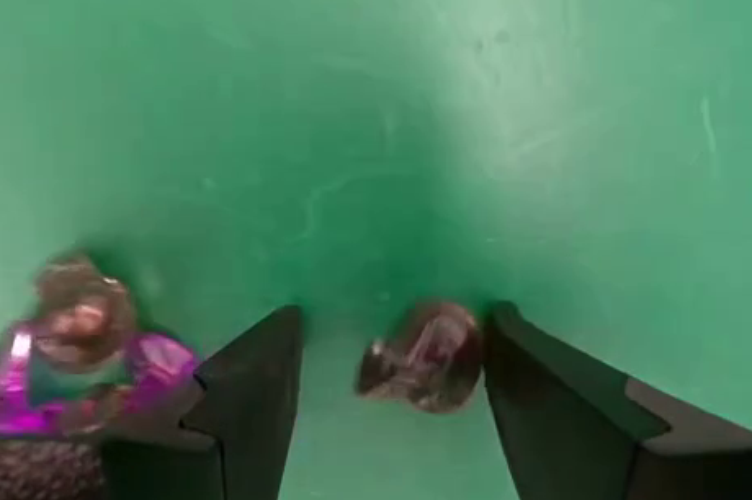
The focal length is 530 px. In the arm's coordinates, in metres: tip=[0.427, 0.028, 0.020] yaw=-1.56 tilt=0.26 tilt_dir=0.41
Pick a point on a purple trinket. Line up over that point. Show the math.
Purple trinket: pixel (76, 358)
Going straight down, the gripper lands at: (394, 329)
Offset right in the image ≈ -0.064 m
Offset up in the image ≈ -0.005 m
Image right, in the arm's axes = (cos(yaw), sin(yaw)) = (cos(-1.56), sin(-1.56)) = (0.011, -1.000)
Image up, in the arm's axes = (-sin(yaw), cos(yaw)) = (1.000, 0.011)
Move = offset right · image right + offset up · image up = -0.064 · (0.011, -1.000) + (-0.005) · (1.000, 0.011) = (-0.006, 0.064) m
Target = tip + move = (0.427, 0.028) + (-0.006, 0.064) = (0.421, 0.092) m
Distance to move = √((-0.006)² + 0.064²) = 0.064 m
Lined up to begin with (within 0.02 m)? 0.064 ≥ 0.02, so no
